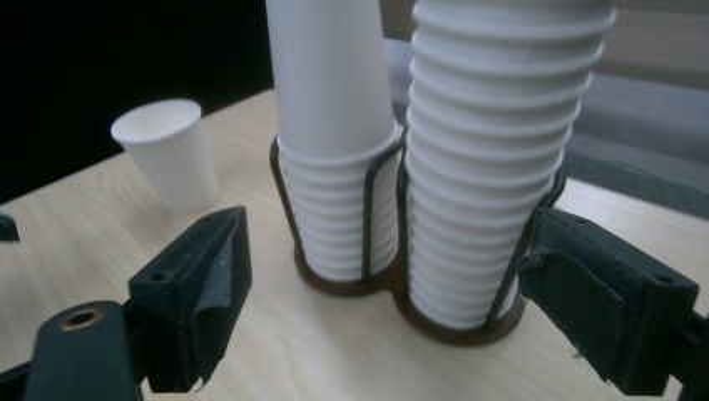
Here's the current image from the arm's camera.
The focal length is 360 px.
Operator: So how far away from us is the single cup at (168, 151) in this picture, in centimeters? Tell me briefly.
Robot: Maybe 35.8 centimetres.
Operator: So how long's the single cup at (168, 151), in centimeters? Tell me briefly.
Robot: Estimated 12.5 centimetres.
